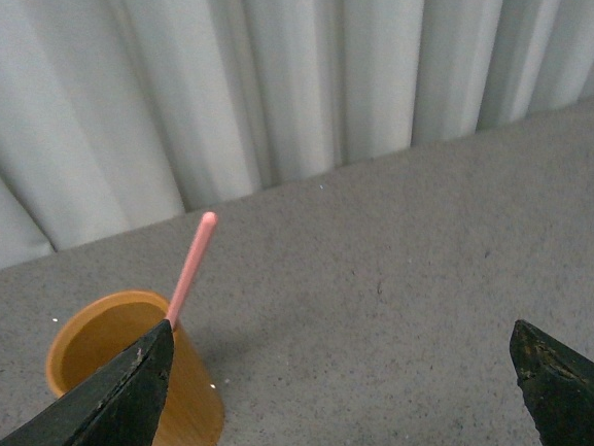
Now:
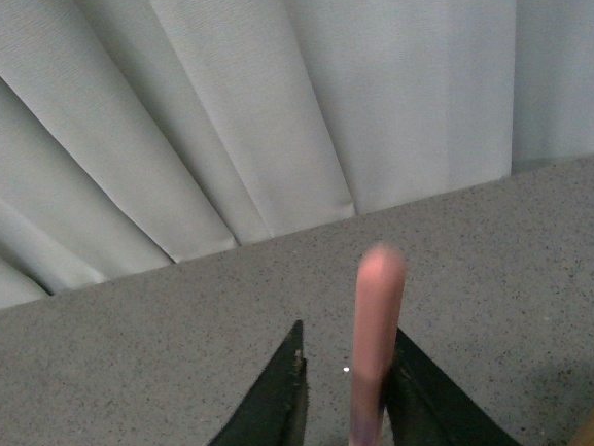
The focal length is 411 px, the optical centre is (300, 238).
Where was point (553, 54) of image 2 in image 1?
[183, 126]
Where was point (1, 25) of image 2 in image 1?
out of view
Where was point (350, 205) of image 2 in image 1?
[43, 244]
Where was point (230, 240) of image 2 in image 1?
out of view
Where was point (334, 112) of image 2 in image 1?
[4, 163]
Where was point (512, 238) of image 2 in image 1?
[162, 259]
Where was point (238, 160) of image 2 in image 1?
out of view
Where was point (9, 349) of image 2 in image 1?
out of view
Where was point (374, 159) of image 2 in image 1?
[56, 203]
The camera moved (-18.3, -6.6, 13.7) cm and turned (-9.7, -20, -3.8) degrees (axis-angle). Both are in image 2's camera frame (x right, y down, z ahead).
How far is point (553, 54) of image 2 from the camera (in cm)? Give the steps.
In image 1: (183, 126)
Lens distortion: small
With the camera's turn undone = (183, 126) rotated by (9.7, 20, 3.8) degrees = (337, 49)
Shift in x = 337 − 553 = -216 px
Pixels from centre = 337 − 300 = 37 px
Depth = (focal length × move right − pixels from centre × move ahead) / shift = (411 × (-18.3) − 37 × 13.7) / (-216) = (-7521.3 − 506.9) / (-216) = -8028.2 / (-216) = 37.2 cm
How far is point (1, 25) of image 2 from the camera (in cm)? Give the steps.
In image 1: out of view, so can't triangulate
Depth ≈ 26.2 cm
